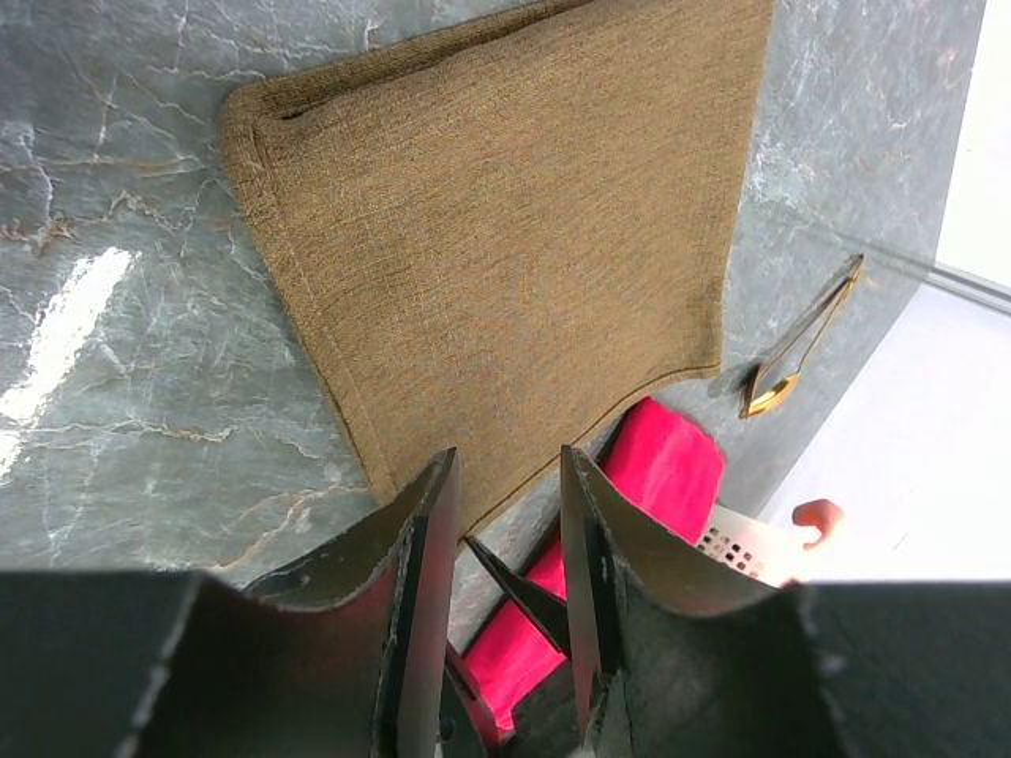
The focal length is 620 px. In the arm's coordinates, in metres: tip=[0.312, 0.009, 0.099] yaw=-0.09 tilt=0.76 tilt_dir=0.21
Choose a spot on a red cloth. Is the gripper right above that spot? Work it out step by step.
Red cloth: at (665, 465)
Going straight down, the gripper lands at: (329, 317)
Error right in the picture: about 0.205 m
Error up in the picture: about -0.203 m
Picture right, in the arm's axes = (cos(yaw), sin(yaw)) = (cos(-0.09), sin(-0.09)) = (0.996, -0.090)
Picture up, in the arm's axes = (-sin(yaw), cos(yaw)) = (0.090, 0.996)
Move = error right * picture right + error up * picture up = 0.205 * (0.996, -0.090) + (-0.203) * (0.090, 0.996) = (0.186, -0.221) m
Target = tip + move = (0.312, 0.009) + (0.186, -0.221) = (0.498, -0.212) m
Distance to move = sqrt(0.186^2 + (-0.221)^2) = 0.289 m
Lined up (within 0.02 m)? 0.289 >= 0.02, so no
